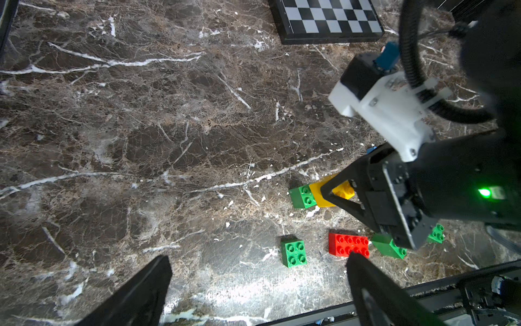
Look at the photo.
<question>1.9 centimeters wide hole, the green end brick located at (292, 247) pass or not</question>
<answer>no</answer>
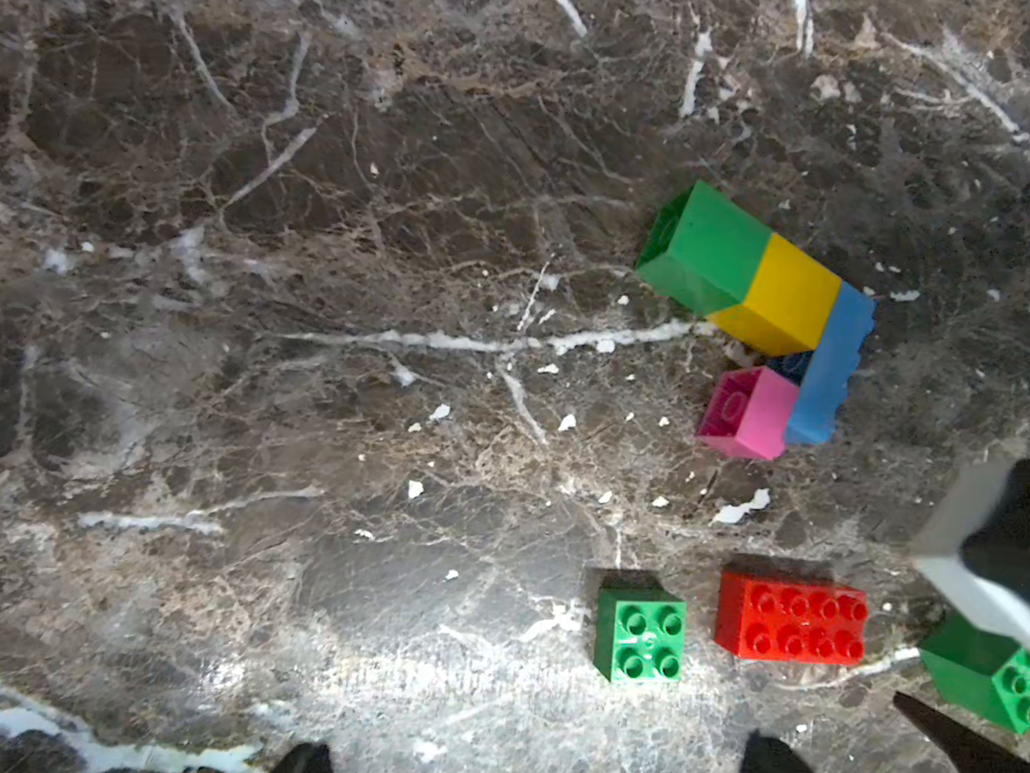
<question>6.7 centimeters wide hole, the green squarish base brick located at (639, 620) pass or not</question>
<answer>yes</answer>
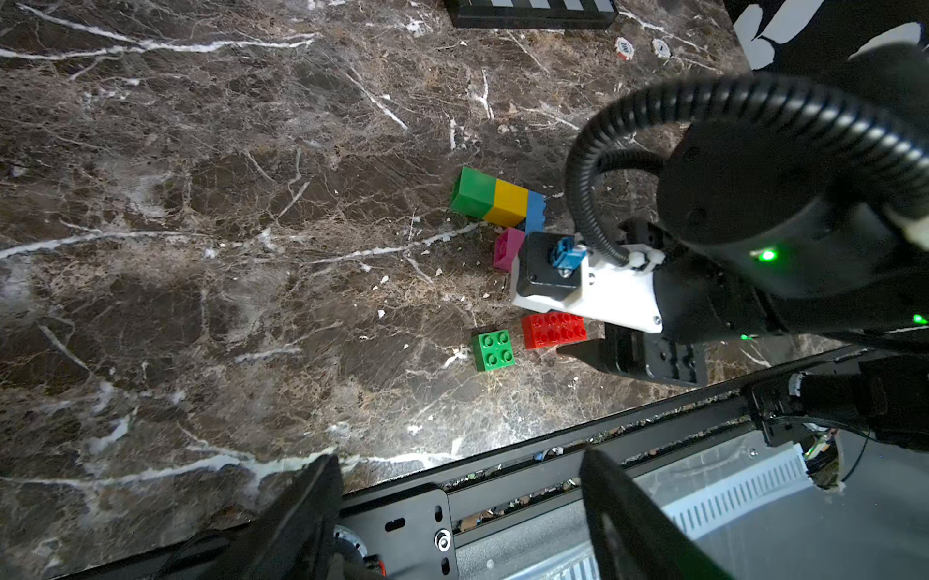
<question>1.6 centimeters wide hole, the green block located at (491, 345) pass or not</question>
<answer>no</answer>
